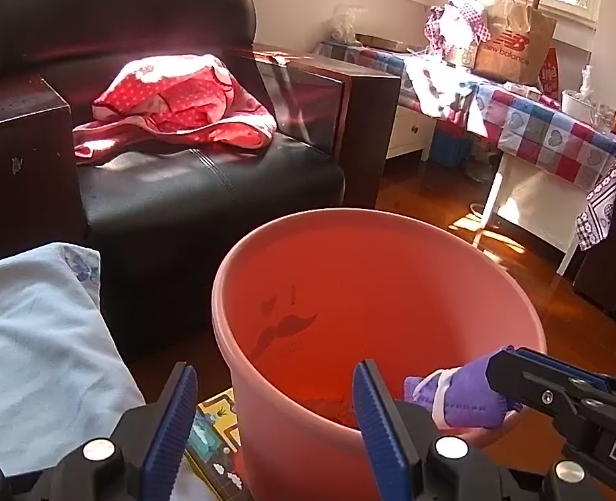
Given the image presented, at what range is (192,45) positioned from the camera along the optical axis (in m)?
1.030

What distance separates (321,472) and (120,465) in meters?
0.165

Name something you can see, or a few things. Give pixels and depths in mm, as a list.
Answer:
- pink bucket (414,242): 346 mm
- blue sheet (13,348): 220 mm
- black armchair (147,135): 813 mm

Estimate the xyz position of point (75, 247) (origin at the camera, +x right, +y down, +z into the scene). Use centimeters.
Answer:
(-20.1, -0.4, 31.9)

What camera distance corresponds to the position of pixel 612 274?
3.543 ft

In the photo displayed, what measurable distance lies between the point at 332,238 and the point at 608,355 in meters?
1.135

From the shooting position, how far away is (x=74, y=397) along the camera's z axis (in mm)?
199

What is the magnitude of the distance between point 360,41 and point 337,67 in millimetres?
1025

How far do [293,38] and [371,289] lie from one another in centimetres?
152.2

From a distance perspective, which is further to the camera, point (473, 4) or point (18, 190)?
point (473, 4)

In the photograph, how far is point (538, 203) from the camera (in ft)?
4.287

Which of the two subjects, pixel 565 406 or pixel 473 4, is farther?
pixel 473 4

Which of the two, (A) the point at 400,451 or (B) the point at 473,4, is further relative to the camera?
(B) the point at 473,4

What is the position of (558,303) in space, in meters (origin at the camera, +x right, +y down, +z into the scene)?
(0.822, 0.161, 1.167)

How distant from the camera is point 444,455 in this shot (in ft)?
0.238

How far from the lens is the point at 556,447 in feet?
2.344

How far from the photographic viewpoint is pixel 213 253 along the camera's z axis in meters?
0.747

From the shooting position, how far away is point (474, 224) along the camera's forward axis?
153.1 centimetres
